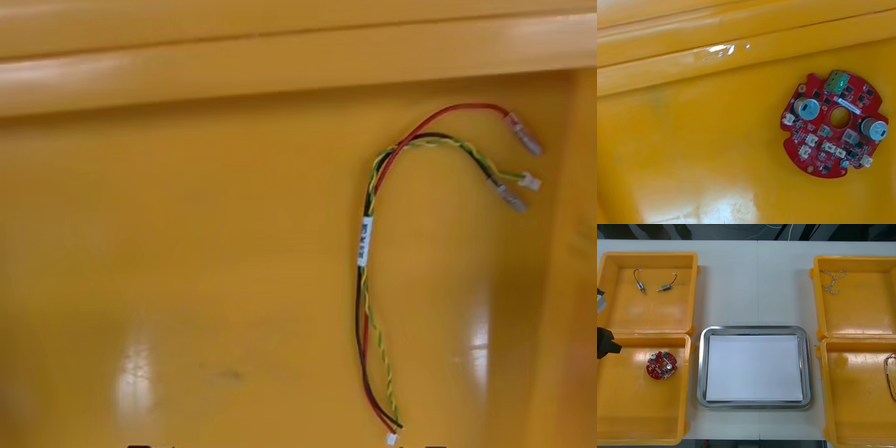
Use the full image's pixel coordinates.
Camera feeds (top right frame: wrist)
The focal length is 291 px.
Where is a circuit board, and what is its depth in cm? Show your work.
Location: (834, 133)
Edge pixels: (808, 174), (859, 76)
Size in the image = sqrt((859 - 808)^2 + (174 - 76)^2) = 110 px
Real size ≈ 9.1 cm
Distance from the camera = focal length * real size / size in the image = 291 * 9.1 / 110 = 24.1 cm
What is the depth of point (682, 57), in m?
0.16
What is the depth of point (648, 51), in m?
0.15
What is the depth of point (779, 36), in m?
0.16
